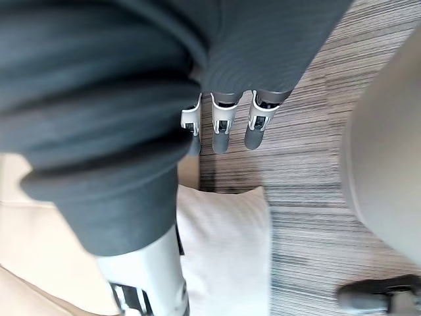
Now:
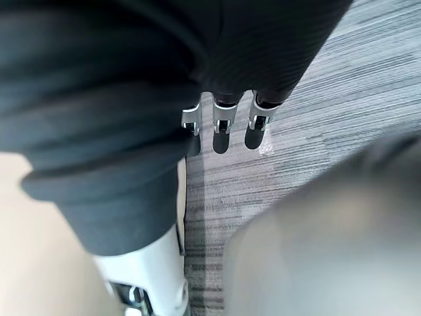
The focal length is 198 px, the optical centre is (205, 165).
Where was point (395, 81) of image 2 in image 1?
[395, 27]
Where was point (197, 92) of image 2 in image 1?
on the gripper
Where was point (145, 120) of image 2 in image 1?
on the gripper
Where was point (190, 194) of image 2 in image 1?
[203, 126]
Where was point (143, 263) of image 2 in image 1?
on the gripper
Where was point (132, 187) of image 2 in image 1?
on the gripper
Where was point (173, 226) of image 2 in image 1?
on the gripper
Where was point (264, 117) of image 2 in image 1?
on the gripper
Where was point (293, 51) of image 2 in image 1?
on the gripper
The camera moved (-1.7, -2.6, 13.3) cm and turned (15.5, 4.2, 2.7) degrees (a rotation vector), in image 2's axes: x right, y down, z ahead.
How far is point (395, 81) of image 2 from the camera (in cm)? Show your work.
In image 1: (395, 27)
Lens distortion: too large to triangulate
Estimated depth: about 43.8 cm
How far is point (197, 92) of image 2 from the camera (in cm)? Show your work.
In image 1: it moves with the camera, so can't triangulate
Estimated depth: about 6.5 cm
